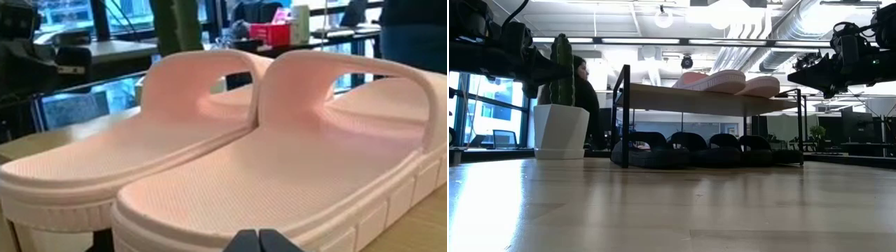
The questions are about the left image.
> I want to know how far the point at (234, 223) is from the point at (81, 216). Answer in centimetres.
About 8.5 cm
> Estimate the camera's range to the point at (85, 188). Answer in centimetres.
About 20.9 cm
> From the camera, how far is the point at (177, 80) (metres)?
About 0.308 m
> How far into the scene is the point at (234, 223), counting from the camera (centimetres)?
About 16.7 cm
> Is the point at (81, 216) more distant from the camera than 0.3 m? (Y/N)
N
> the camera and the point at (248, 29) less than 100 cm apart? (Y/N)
N
